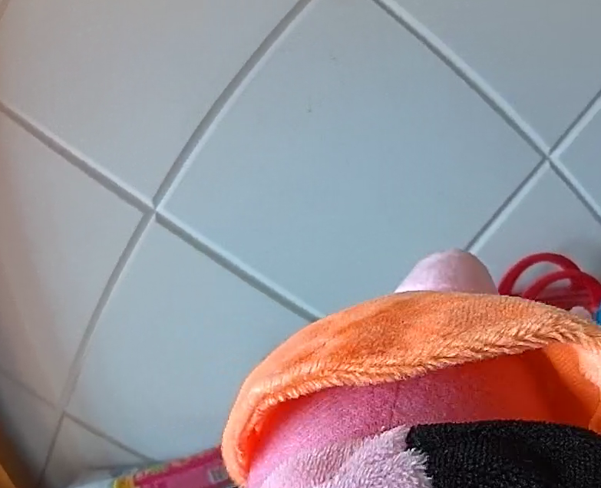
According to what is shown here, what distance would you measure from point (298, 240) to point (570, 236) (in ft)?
1.460

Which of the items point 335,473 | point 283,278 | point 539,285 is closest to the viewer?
point 335,473

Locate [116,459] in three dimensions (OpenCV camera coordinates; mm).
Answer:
(-381, 391, 809)

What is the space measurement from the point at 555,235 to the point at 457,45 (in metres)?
0.347

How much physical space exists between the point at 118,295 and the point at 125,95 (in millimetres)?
301

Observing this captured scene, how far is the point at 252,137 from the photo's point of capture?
0.649 metres

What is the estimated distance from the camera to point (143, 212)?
676 millimetres

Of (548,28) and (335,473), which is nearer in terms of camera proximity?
(335,473)

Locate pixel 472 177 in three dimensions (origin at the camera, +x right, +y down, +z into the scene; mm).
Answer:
(250, -104, 668)

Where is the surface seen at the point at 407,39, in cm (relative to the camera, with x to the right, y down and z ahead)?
(13.3, -29.0, 60.8)

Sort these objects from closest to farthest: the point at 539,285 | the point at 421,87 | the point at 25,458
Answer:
the point at 539,285, the point at 421,87, the point at 25,458

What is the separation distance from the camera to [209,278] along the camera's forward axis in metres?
0.709

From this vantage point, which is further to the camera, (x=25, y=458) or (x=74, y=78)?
(x=25, y=458)

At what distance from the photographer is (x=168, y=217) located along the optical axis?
26.71 inches

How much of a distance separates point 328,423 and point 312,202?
23.94 inches

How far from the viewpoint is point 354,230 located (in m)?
0.691

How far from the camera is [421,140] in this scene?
65.1 cm

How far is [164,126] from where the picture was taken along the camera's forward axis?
640 millimetres

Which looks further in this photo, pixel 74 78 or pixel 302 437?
pixel 74 78

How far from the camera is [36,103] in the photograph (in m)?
0.619

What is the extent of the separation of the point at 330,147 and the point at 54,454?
0.785 m

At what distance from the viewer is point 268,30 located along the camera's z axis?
60.4cm

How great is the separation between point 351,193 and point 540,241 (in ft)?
1.046
